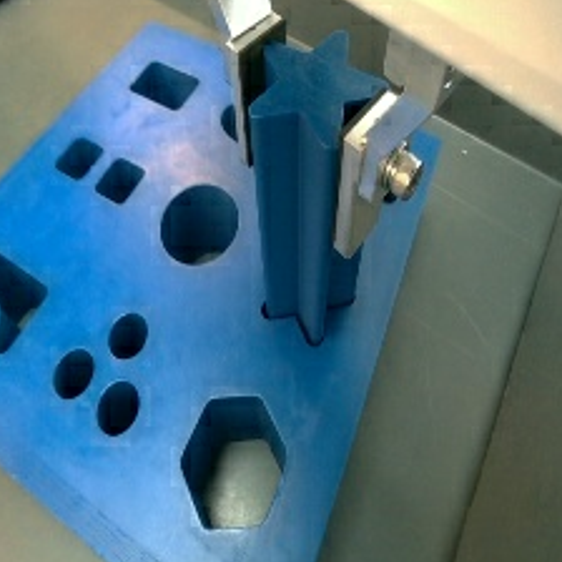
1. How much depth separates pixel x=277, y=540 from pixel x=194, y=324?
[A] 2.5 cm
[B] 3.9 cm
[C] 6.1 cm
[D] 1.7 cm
[B]
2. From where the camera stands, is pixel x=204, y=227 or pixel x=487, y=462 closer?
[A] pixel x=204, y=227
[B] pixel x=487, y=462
[B]
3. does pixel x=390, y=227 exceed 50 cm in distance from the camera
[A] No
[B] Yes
[A]
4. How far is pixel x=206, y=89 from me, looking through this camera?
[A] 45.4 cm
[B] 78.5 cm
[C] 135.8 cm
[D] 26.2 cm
[D]
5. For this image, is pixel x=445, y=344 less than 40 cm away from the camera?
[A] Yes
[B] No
[A]
